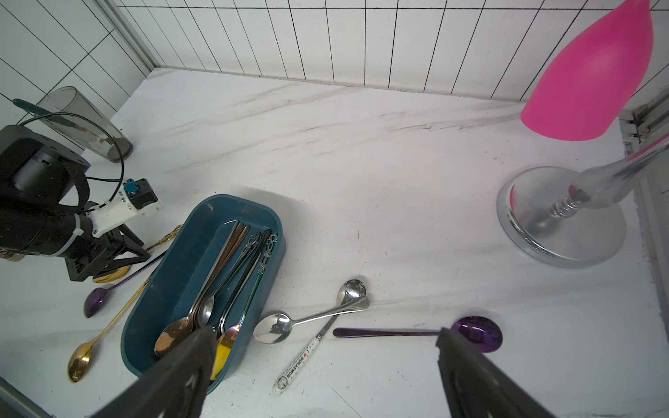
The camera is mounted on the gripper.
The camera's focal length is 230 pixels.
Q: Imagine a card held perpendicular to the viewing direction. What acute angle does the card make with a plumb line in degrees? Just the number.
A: 62
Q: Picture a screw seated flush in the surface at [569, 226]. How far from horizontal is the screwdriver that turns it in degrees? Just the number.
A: 88
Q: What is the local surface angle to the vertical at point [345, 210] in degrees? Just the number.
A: 90
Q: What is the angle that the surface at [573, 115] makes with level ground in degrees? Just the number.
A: 77
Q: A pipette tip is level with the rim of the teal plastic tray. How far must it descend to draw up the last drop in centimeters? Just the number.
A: 6.0
